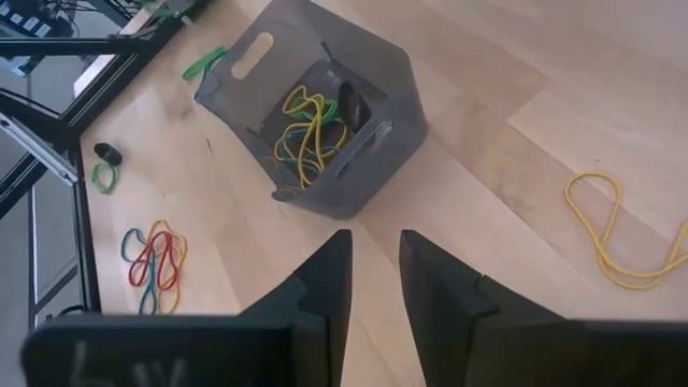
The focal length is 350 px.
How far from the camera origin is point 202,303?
0.353m

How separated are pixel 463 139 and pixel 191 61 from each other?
1.460ft

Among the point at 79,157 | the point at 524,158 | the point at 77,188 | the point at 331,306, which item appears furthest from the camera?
the point at 79,157

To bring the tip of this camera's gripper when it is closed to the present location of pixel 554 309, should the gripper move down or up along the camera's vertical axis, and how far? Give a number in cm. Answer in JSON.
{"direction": "down", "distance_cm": 5.4}

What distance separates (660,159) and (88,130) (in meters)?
0.780

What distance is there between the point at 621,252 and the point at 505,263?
0.066m

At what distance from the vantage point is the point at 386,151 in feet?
0.890

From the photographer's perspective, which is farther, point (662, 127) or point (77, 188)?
point (77, 188)

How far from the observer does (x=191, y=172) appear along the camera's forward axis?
0.438 m

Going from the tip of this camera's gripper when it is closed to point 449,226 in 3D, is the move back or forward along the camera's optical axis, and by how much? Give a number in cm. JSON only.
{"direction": "forward", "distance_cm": 15.5}

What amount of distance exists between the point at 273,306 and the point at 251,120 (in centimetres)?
35.7

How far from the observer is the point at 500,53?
0.297 m

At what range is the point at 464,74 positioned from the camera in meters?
0.306

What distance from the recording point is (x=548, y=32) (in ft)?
0.927

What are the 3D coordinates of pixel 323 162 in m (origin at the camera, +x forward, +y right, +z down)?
(0.333, -0.018, -0.028)

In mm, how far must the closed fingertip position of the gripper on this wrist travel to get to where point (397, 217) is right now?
181

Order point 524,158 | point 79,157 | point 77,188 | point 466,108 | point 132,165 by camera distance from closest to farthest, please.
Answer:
point 524,158 < point 466,108 < point 132,165 < point 77,188 < point 79,157

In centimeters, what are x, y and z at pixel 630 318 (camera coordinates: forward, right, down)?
(19.8, 16.5, 7.2)

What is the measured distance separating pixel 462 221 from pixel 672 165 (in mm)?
129

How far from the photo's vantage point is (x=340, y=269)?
3.06 inches

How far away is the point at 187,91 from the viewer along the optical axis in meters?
0.512

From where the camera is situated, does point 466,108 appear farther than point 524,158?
Yes

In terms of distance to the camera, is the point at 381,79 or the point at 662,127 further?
the point at 381,79

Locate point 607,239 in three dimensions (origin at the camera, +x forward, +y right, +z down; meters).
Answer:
(0.216, 0.166, 0.029)

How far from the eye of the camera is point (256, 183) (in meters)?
0.378

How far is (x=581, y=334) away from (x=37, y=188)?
2.753 feet

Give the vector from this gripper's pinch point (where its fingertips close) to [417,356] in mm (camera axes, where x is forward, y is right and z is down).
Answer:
(133, 42, 96)
